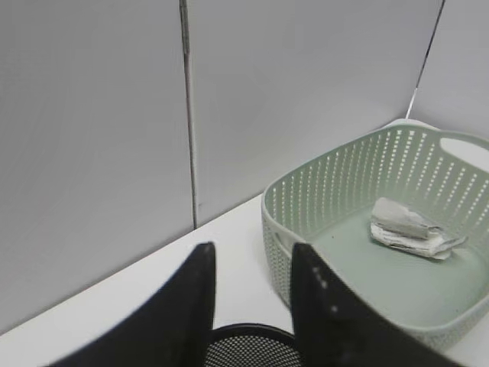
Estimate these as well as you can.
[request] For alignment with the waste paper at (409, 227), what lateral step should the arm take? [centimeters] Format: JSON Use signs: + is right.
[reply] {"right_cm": 14.8}
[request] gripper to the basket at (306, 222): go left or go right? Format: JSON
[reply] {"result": "right"}
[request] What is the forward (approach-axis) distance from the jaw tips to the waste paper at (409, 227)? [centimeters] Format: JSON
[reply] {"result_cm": 20.7}
